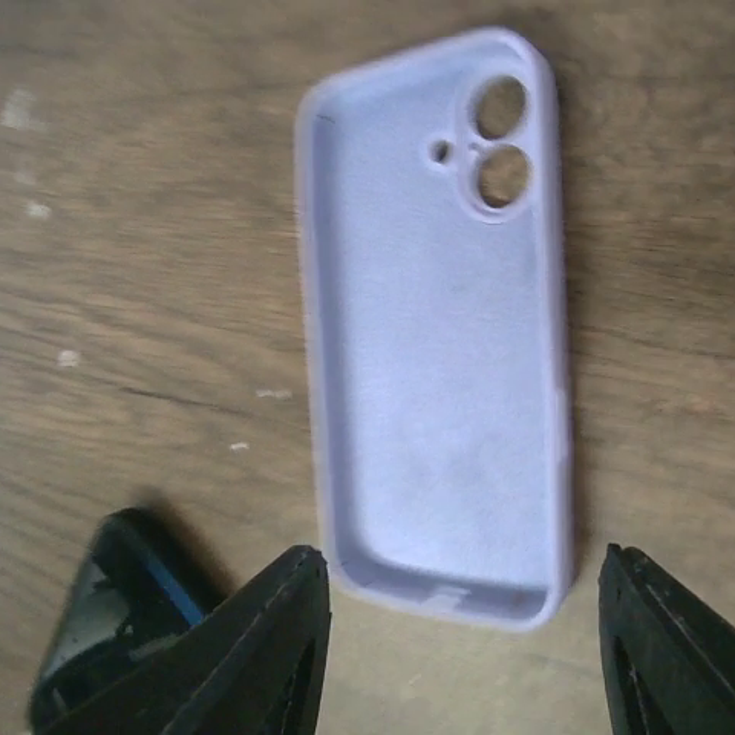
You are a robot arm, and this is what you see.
<question>What's the remaining forward stroke to the lilac case at (x=435, y=317)?</question>
<answer>About 3.4 in</answer>
<question>gripper axis vs the lilac case at (x=435, y=317): inside 1.1 in?</question>
<answer>Yep</answer>
<question>How far does the dark phone at (x=140, y=593) lie from the point of view of this shot?</question>
<answer>About 9.0 in</answer>
<question>Work out how far left or right the dark phone at (x=140, y=593) is from the claw.</question>
<answer>Left: 4.9 in</answer>
